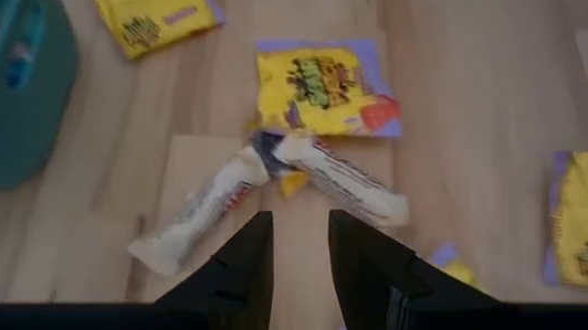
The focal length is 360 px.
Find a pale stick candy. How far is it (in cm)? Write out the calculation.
Location: (161, 249)
Opposite edges: (146, 264), (263, 165)
Apparent size = sqrt((263 - 146)^2 + (264 - 165)^2) = 153 px
Physical size ≈ 8.1 cm
Depth = focal length * physical size / apparent size = 360 * 8.1 / 153 = 19.1 cm
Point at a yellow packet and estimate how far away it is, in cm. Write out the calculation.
Location: (584, 194)
Opposite edges: (582, 152), (582, 284)
Apparent size = 284 - 152 = 132 px
Physical size ≈ 7.3 cm
Depth = focal length * physical size / apparent size = 360 * 7.3 / 132 = 19.9 cm
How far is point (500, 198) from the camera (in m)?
0.212
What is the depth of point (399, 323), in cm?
6.1
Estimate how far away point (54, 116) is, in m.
0.204
